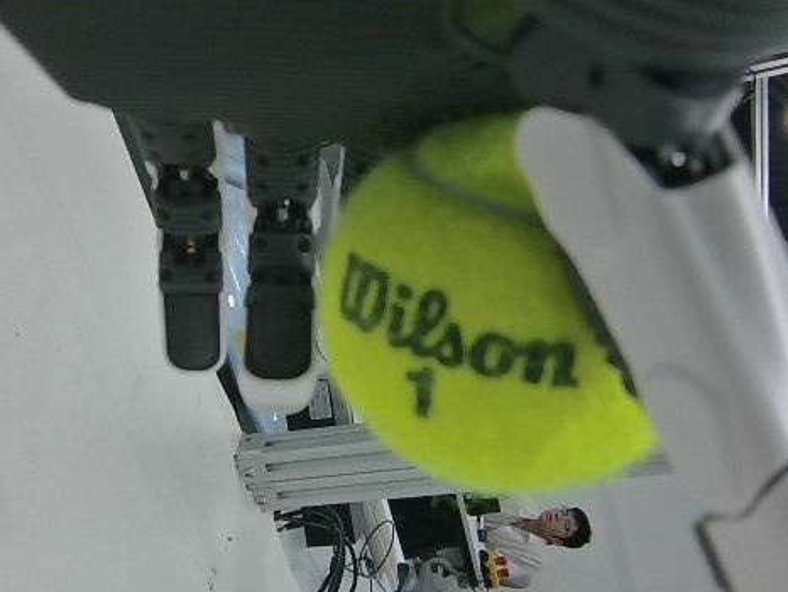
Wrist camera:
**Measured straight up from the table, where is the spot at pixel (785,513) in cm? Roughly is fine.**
About 28 centimeters

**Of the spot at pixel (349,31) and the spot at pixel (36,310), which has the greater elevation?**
The spot at pixel (349,31)

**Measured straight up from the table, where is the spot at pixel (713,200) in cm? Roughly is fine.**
About 28 centimeters

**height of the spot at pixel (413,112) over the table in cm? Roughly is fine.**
About 25 centimeters

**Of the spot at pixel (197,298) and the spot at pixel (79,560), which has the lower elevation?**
The spot at pixel (79,560)

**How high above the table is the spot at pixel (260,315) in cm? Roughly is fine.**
About 20 centimeters

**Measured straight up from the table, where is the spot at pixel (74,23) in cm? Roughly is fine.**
About 22 centimeters

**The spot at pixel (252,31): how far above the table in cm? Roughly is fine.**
About 24 centimeters

